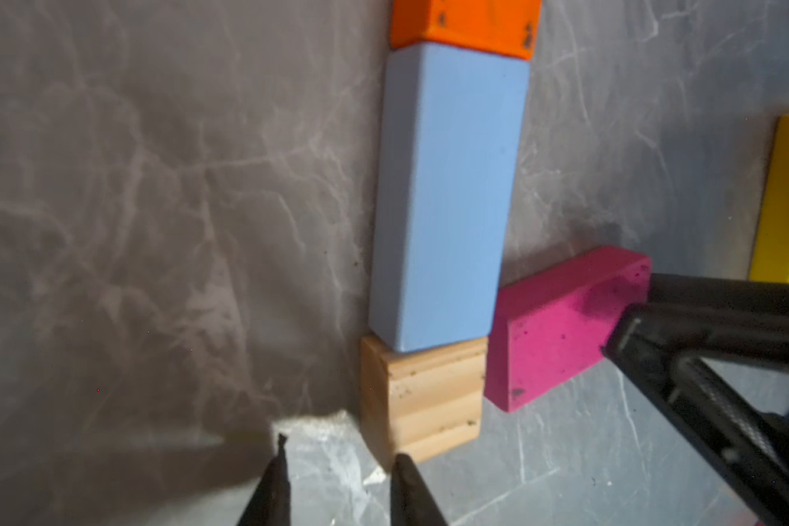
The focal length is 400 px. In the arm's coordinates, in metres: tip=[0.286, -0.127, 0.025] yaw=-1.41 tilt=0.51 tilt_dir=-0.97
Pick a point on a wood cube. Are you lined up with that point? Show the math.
Wood cube: at (424, 395)
Where the gripper would land: (324, 445)
Error right in the image: about 0.020 m
Error up in the image: about 0.017 m
Image right, in the arm's axes = (cos(yaw), sin(yaw)) = (cos(-1.41), sin(-1.41)) = (0.160, -0.987)
Image up, in the arm's axes = (-sin(yaw), cos(yaw)) = (0.987, 0.160)
Move = error right * image right + error up * image up = 0.020 * (0.160, -0.987) + 0.017 * (0.987, 0.160) = (0.020, -0.017) m
New position = tip + move = (0.286, -0.127) + (0.020, -0.017) = (0.306, -0.144) m
Length of the move = sqrt(0.020^2 + (-0.017)^2) = 0.026 m
Lined up (within 0.02 m)? 0.026 >= 0.02, so no
